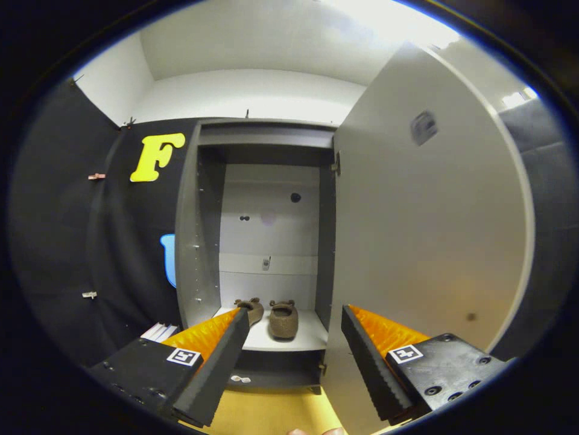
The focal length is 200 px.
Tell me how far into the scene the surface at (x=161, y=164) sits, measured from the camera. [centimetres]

~72.5 cm

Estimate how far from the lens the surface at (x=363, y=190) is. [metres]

~0.297 m

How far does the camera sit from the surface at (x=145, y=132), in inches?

~28.9 in

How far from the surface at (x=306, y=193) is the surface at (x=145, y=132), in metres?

~0.920 m

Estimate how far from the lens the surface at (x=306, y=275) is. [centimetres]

~66.4 cm

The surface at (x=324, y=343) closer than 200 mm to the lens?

no

